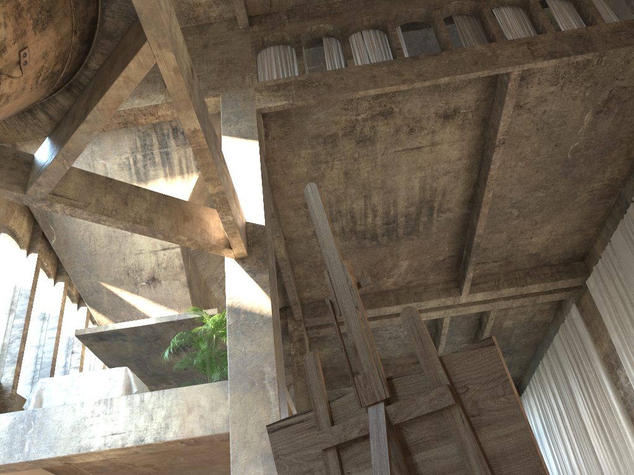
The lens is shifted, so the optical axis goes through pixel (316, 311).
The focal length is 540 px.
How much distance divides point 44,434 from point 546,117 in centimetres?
1048

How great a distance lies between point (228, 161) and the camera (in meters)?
8.67

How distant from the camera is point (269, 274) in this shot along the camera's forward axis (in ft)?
24.5

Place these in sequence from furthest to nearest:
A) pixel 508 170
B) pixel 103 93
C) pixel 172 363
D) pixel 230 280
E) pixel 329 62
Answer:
pixel 508 170, pixel 172 363, pixel 329 62, pixel 230 280, pixel 103 93

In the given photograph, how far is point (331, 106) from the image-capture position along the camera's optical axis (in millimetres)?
10048

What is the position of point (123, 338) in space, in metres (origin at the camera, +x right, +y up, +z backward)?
(-3.59, -0.50, -10.10)

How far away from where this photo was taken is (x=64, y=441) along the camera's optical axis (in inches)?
274

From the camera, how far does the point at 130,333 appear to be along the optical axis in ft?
32.7

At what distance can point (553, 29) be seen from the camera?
31.0 ft

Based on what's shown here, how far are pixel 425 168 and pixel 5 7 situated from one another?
891 centimetres

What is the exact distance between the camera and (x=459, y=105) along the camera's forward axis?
34.0ft

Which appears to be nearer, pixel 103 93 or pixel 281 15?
pixel 103 93

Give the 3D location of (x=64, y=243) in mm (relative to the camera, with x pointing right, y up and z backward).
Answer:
(-4745, 1270, -10208)

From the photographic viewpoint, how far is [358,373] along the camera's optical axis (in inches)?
801

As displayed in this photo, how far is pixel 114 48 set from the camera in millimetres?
5532

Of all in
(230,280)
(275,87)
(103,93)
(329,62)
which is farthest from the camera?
(329,62)

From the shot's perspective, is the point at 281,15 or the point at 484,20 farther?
the point at 281,15

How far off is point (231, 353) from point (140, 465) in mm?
3670

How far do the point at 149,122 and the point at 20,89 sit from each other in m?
5.42

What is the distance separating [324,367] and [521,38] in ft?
41.5

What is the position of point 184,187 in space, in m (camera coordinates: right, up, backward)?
(-2.44, 2.28, -10.05)

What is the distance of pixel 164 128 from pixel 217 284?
3.57 meters
